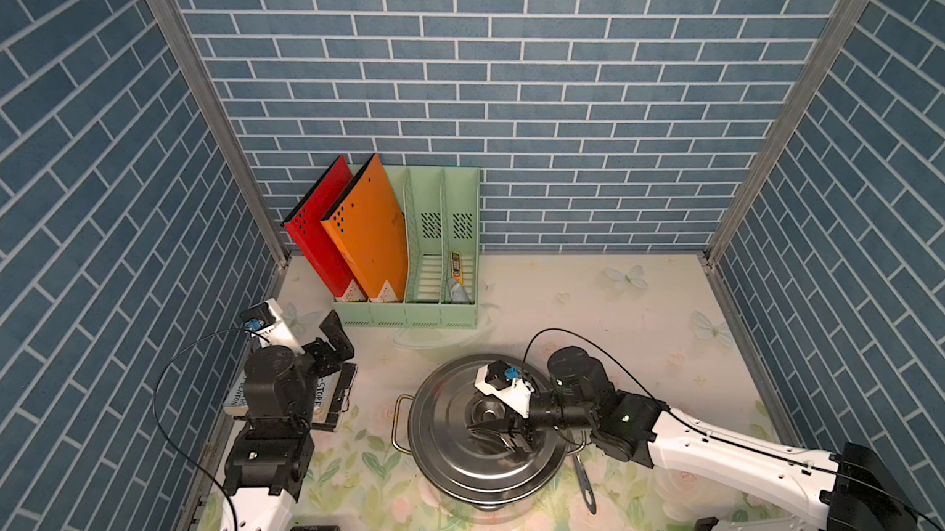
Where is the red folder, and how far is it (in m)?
(305, 226), 0.887 m
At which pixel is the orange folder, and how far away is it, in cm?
(364, 226), 91.7 cm
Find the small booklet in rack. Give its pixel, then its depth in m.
(458, 294), 1.119 m
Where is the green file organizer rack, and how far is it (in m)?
(442, 267), 1.163 m
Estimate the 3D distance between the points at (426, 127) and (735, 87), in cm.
64.3
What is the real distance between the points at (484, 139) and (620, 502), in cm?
78.5
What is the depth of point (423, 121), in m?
0.973
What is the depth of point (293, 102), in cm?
94.0
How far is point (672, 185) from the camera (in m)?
1.106
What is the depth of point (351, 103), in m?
0.940
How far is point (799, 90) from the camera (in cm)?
90.7
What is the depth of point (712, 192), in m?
1.125
